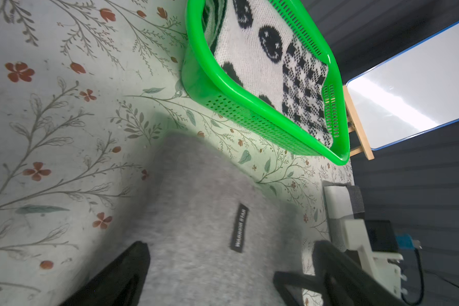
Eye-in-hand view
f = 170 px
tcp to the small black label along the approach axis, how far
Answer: 84 mm
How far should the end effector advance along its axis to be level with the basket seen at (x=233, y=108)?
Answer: 164 mm
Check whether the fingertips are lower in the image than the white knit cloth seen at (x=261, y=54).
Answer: yes
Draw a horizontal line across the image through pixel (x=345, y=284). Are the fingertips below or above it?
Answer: above
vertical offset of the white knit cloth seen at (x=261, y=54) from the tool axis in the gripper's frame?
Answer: 92 mm up
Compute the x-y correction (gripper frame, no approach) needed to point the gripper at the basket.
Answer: 6 mm to the right, 32 mm up
